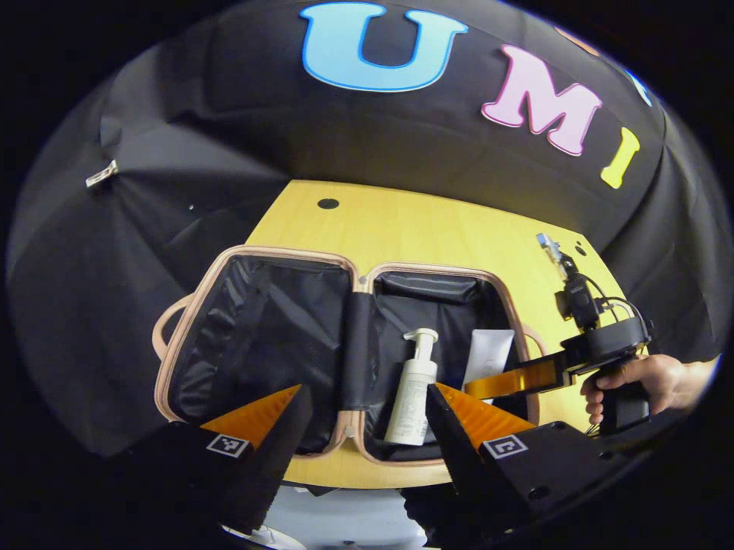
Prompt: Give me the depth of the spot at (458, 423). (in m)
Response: Approximately 0.085 meters.

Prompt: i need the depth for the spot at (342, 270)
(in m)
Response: Roughly 0.369 meters from the viewpoint.

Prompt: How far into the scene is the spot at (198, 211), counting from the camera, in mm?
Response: Maybe 584 millimeters.

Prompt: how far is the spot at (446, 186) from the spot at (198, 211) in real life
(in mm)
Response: My estimate is 724 millimeters.

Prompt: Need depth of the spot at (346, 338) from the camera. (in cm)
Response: It's 27.7 centimeters away.

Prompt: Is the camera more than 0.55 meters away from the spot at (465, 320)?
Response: no

